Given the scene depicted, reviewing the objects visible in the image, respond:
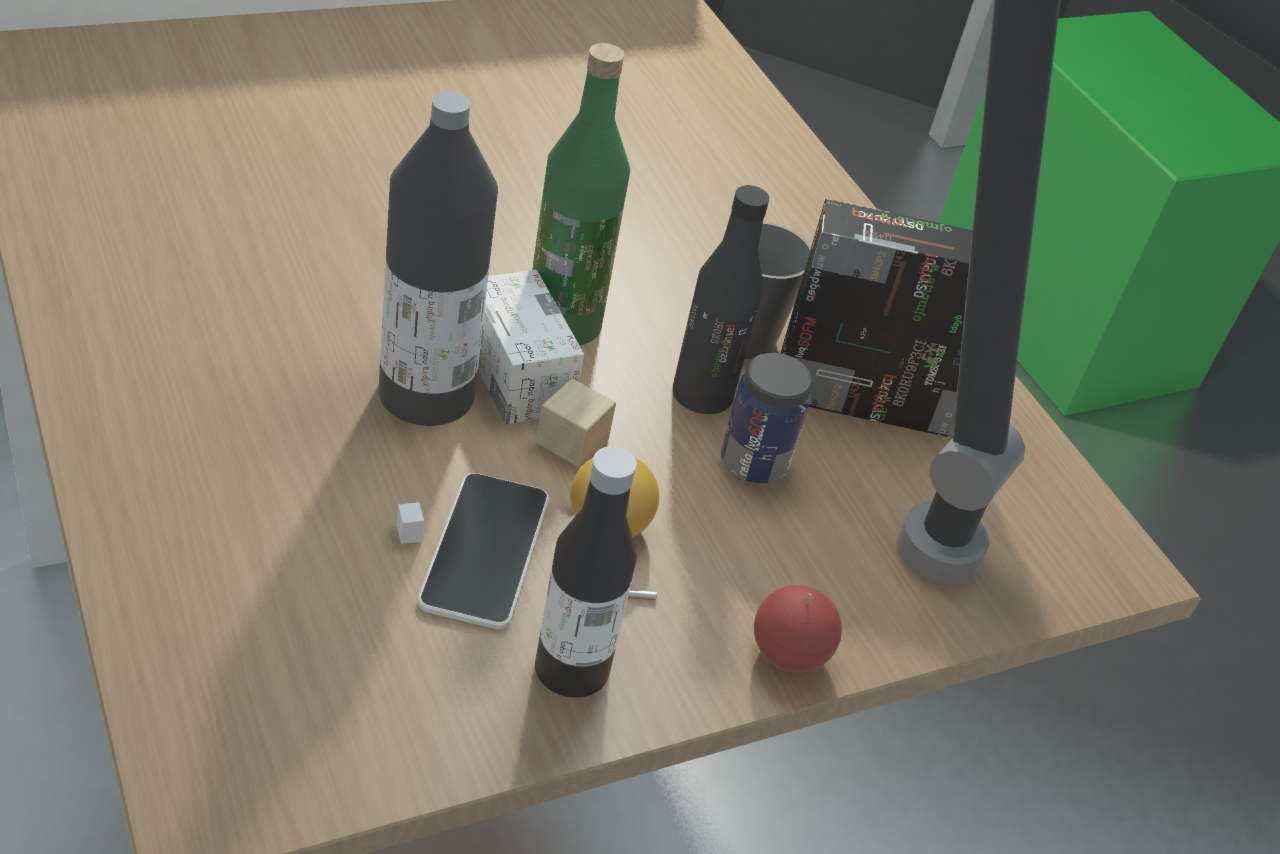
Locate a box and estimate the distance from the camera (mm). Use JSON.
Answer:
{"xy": [525, 346], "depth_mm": 1373}

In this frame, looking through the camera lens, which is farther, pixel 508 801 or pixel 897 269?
pixel 897 269

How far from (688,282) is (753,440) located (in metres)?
0.293

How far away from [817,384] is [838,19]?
2416mm

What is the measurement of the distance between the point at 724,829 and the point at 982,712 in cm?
48.9

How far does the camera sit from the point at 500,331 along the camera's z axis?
1.382 meters

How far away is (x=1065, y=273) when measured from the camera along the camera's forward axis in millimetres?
2885

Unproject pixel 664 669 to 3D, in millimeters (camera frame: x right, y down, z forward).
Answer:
(20, 193, 1230)

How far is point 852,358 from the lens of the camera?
143.8 centimetres

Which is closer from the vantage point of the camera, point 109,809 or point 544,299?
point 544,299

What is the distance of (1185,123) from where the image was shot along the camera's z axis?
8.959 feet

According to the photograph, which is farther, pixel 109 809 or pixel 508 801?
pixel 109 809

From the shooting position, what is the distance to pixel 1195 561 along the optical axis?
8.964ft

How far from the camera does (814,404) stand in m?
1.482

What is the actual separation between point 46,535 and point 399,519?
122.3cm

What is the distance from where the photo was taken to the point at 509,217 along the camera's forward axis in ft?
5.350

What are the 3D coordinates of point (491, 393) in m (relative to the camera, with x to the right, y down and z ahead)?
(-0.137, -0.031, 1.424)

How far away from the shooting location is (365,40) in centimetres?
183.9
